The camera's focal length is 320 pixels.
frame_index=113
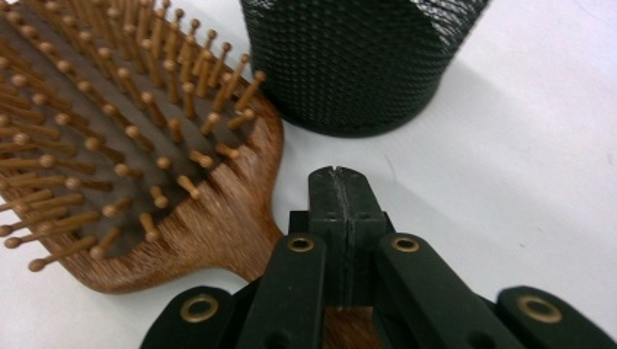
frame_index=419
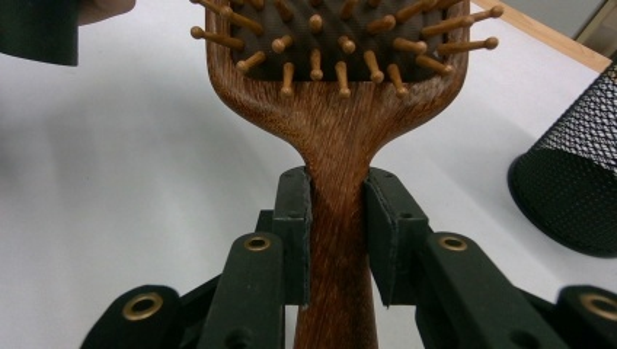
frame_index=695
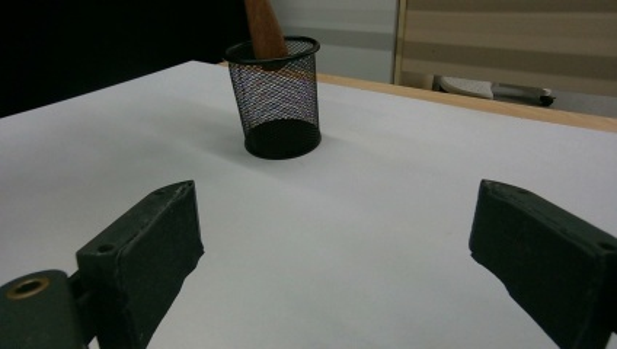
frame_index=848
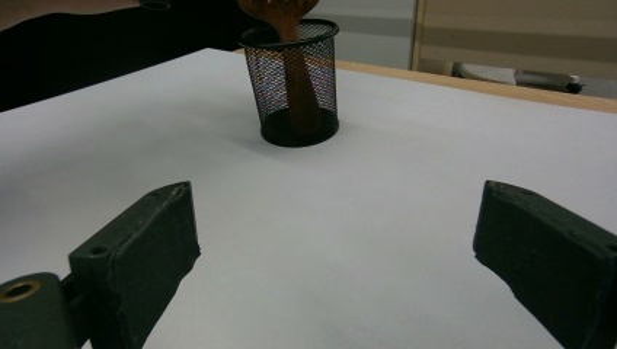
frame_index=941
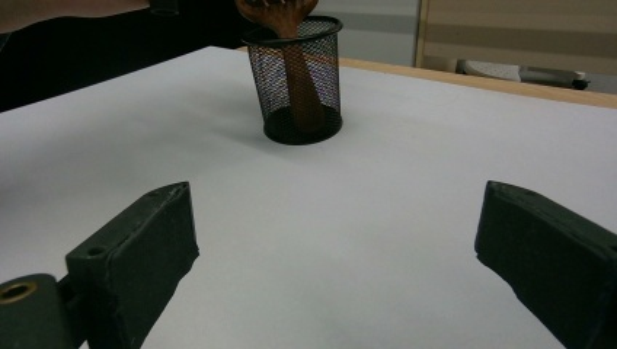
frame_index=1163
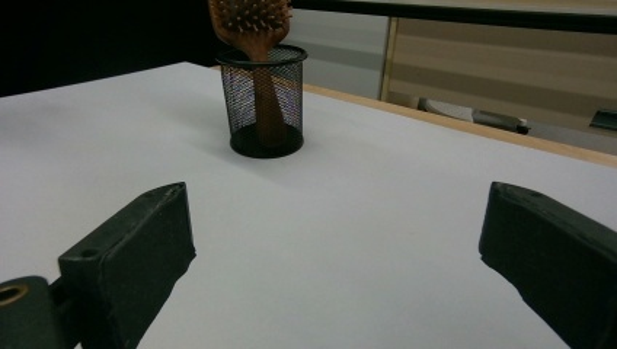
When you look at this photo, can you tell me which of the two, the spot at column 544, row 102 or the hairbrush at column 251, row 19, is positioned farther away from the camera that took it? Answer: Farther: the spot at column 544, row 102
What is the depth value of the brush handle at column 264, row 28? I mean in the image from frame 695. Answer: The depth is 0.292 m.
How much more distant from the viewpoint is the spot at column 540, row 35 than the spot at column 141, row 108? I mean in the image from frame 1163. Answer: Approximately 0.656 m.
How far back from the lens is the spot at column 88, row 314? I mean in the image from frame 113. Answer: It's about 0.099 m away.
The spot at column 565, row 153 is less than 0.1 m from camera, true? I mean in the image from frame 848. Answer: No
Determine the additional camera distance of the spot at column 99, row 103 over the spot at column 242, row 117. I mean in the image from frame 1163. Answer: I'd say 0.141 m.
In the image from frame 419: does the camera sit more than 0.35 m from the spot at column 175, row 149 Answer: No
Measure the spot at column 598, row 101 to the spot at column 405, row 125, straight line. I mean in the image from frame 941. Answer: Roughly 0.246 m.
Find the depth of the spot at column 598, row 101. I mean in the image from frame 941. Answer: About 0.363 m from the camera.
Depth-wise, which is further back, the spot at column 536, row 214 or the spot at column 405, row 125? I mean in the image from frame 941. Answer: The spot at column 405, row 125 is deeper.
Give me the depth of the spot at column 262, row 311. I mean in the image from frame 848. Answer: 0.169 m or so.
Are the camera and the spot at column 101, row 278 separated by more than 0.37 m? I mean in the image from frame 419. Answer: No
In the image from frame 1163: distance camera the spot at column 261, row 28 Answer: The depth is 0.314 m.
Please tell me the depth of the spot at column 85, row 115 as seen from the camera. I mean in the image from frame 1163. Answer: 0.417 m or so.
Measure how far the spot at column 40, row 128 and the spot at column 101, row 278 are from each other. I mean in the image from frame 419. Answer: 0.123 m
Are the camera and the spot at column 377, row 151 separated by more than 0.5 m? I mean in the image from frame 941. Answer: No
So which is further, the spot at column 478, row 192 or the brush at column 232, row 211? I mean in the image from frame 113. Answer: It would be the spot at column 478, row 192.
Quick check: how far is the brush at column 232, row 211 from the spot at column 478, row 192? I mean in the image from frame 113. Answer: Somewhere around 0.089 m.
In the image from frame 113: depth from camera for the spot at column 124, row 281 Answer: Maybe 0.089 m.
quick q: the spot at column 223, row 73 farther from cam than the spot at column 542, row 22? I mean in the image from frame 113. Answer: No
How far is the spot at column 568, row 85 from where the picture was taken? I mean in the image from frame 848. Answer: Depth: 1.696 m.
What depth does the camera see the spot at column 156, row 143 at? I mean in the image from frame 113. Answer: The camera is 0.095 m from the spot at column 156, row 143.
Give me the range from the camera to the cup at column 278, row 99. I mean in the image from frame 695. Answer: 0.283 m.
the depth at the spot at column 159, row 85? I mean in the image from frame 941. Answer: It's 0.487 m away.
